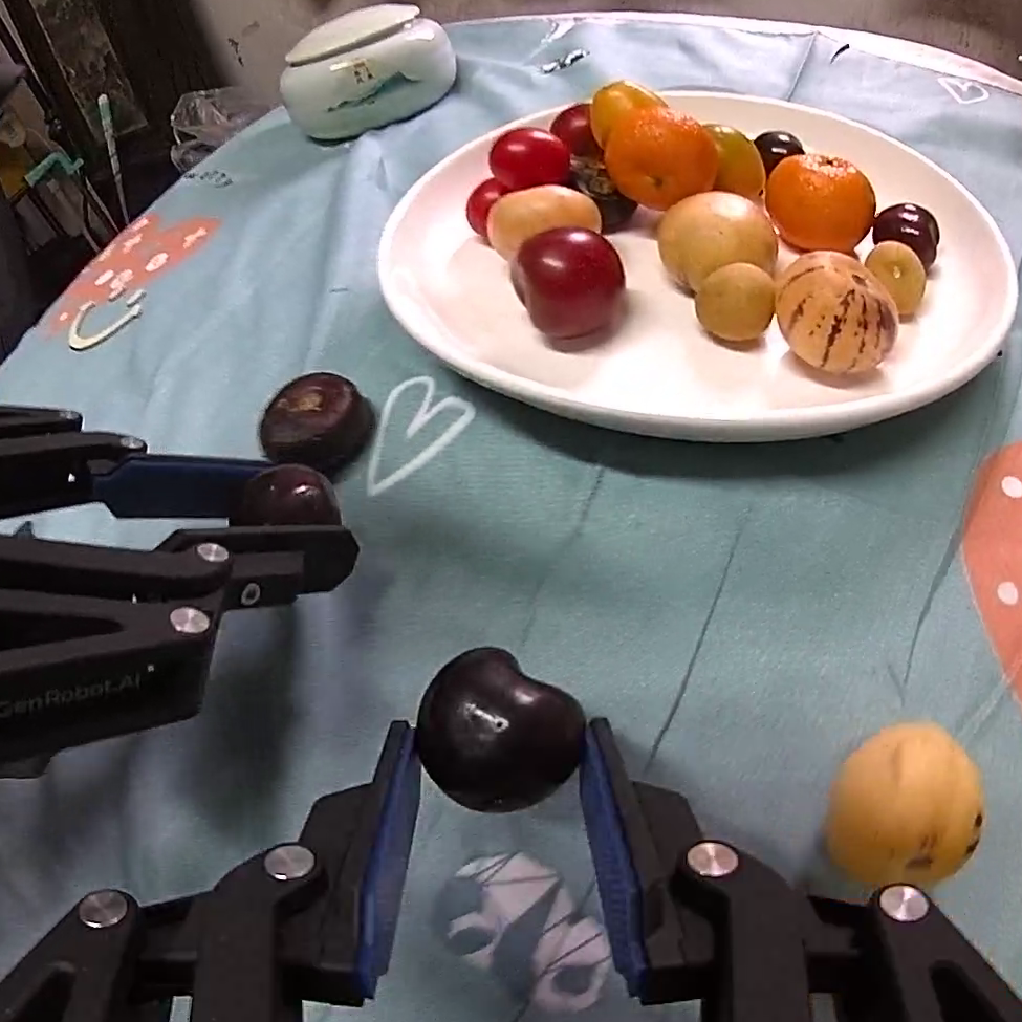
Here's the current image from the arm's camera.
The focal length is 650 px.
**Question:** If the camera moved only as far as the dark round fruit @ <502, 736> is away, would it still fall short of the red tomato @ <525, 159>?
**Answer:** Yes

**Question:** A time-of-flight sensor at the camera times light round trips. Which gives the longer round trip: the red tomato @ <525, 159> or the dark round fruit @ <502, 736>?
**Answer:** The red tomato

